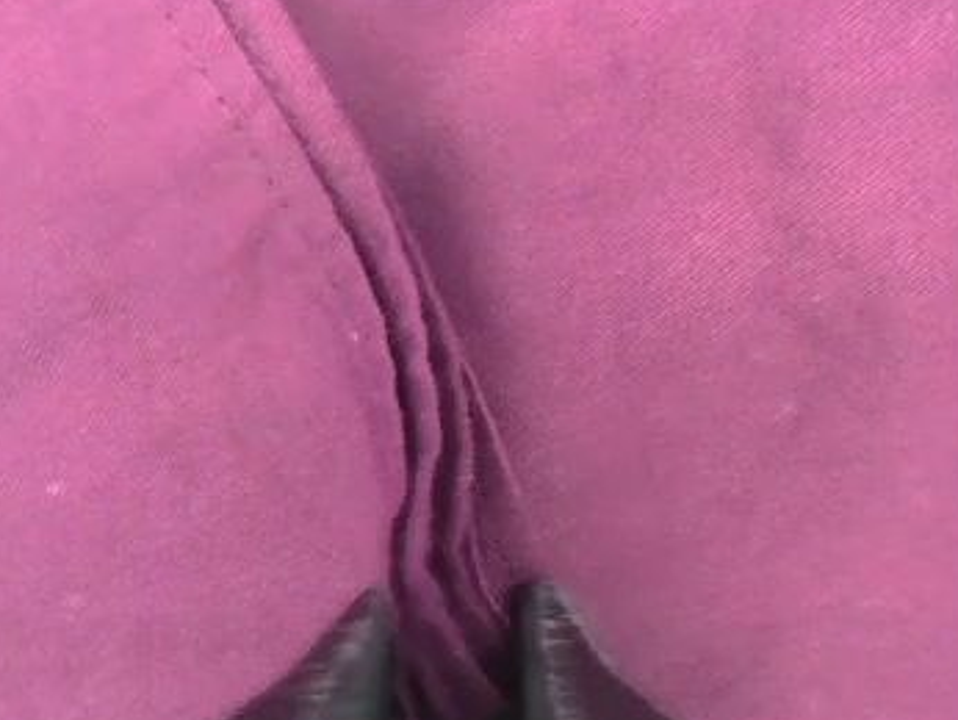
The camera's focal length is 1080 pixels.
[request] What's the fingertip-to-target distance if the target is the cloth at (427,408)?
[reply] 2.7 cm
